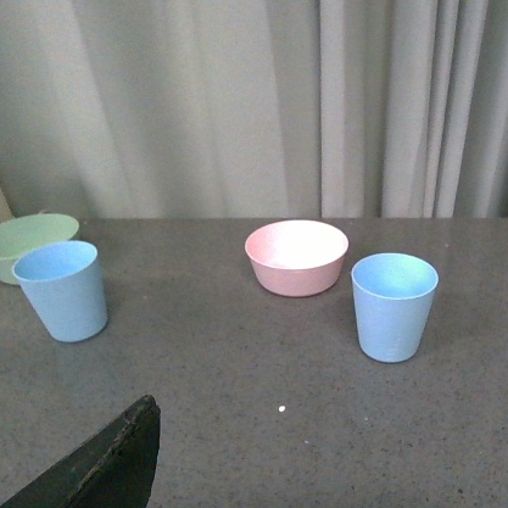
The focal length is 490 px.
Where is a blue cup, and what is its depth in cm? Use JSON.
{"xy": [395, 285], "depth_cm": 47.8}
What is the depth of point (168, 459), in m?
0.371
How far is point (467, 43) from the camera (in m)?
0.584
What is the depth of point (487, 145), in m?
0.684
